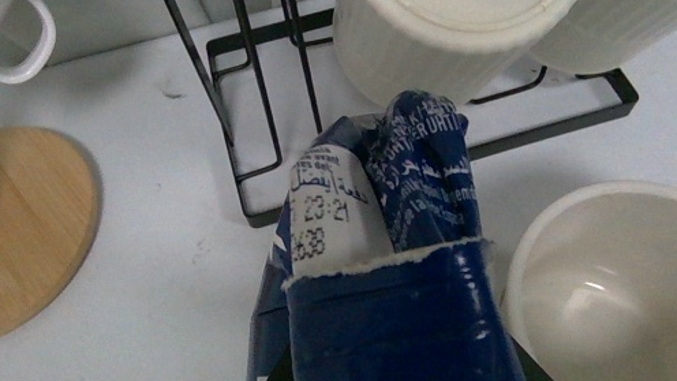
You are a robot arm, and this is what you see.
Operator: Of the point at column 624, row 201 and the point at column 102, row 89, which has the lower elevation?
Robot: point at column 102, row 89
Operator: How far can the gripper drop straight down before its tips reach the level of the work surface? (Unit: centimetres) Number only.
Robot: 16.2
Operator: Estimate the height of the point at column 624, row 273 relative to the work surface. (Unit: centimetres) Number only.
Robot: 2.8
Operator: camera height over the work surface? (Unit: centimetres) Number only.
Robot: 26.0
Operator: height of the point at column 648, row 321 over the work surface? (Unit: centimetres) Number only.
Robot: 1.7
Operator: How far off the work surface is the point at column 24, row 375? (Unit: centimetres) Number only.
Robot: 0.0
